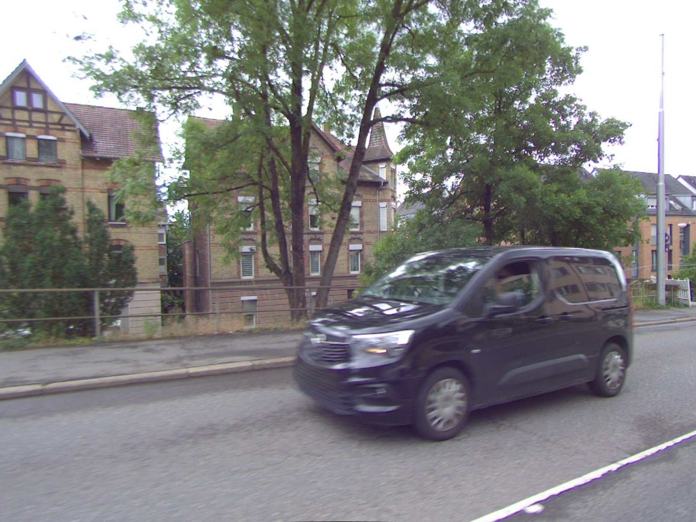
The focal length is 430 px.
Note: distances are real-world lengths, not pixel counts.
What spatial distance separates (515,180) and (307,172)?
7049mm

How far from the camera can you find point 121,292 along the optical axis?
8.62 meters

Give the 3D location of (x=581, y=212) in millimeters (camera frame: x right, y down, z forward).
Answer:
(8691, -1732, 16046)

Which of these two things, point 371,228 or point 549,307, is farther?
point 371,228

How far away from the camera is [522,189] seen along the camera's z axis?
1440 cm

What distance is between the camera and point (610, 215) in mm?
16432

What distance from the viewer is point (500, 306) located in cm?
432

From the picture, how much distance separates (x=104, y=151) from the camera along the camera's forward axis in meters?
24.5

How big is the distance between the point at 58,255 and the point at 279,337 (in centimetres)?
435

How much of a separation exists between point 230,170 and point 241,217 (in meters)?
1.52

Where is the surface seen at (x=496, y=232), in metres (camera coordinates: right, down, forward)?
(7.15, -1.31, 20.68)

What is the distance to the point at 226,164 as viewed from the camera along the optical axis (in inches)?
475

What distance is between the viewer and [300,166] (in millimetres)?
13075

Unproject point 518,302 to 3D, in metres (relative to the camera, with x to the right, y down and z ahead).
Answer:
(1.79, 0.42, 4.52)

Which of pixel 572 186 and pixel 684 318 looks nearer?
pixel 684 318

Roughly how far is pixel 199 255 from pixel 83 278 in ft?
80.7

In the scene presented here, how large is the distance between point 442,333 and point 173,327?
19.0 ft

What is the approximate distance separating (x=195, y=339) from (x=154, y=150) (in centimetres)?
480

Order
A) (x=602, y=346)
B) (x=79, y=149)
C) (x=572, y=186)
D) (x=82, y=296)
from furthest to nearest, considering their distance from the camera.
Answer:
(x=79, y=149) → (x=572, y=186) → (x=82, y=296) → (x=602, y=346)

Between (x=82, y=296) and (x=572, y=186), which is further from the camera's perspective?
(x=572, y=186)

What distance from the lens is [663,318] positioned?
13.4m

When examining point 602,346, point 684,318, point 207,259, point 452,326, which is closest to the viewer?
point 452,326

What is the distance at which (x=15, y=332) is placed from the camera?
6788 millimetres
